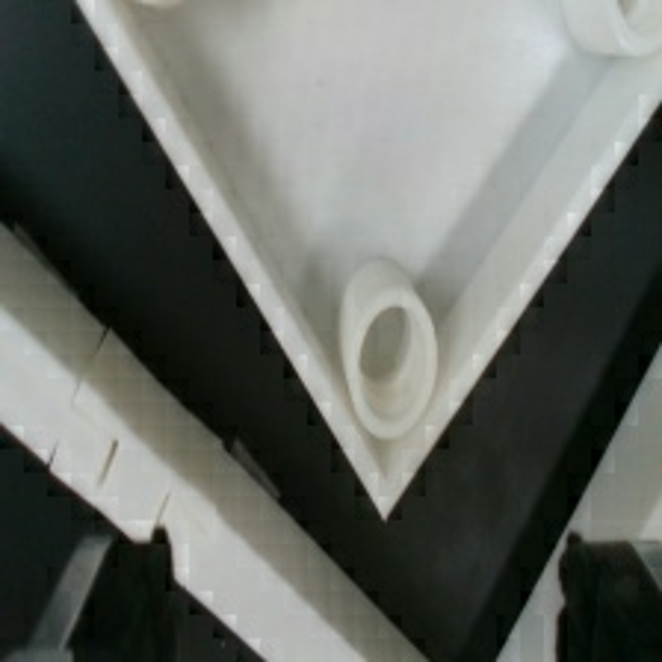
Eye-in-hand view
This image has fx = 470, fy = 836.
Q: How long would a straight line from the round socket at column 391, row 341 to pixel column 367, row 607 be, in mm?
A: Just about 67 millimeters.
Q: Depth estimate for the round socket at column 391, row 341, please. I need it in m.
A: Roughly 0.19 meters from the viewpoint.
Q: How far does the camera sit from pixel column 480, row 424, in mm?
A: Looks like 206 millimeters.
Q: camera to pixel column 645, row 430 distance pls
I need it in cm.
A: 21 centimeters from the camera.
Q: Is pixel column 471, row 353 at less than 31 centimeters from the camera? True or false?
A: true
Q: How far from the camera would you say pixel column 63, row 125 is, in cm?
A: 16 centimeters, roughly.
